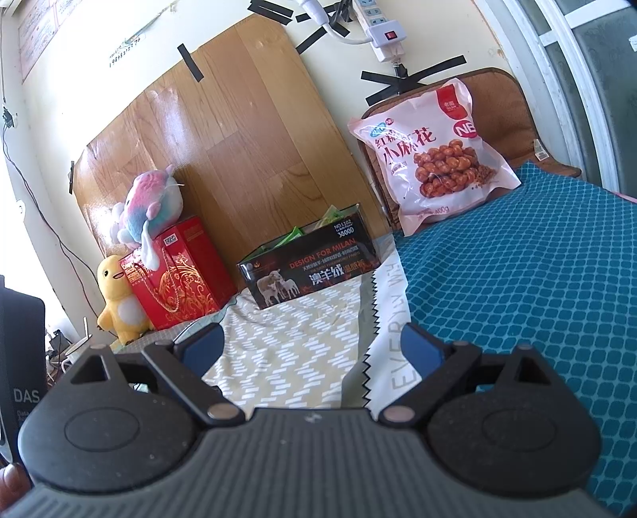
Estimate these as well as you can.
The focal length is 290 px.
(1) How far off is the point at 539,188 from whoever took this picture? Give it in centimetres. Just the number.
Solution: 33.0
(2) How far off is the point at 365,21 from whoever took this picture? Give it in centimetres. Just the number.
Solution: 41.2
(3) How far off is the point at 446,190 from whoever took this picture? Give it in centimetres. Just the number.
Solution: 40.6
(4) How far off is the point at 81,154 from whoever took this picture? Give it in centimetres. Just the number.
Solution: 63.2
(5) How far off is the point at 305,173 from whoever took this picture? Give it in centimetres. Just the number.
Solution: 56.1
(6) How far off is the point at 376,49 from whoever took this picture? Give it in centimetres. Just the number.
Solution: 44.7
